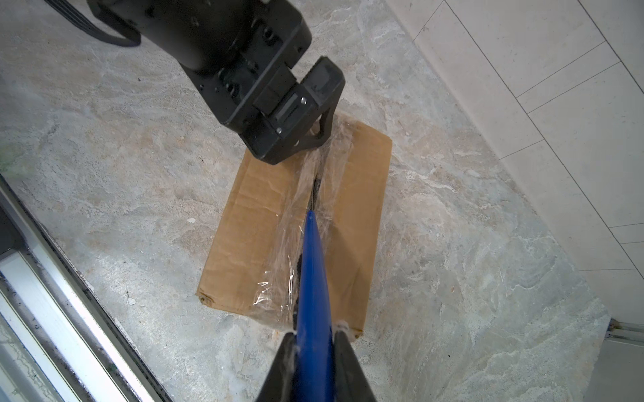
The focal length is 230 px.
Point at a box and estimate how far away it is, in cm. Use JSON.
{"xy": [249, 275], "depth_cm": 16.2}
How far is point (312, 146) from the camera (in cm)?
19.0
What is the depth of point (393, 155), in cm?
42.8
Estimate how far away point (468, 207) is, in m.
0.46
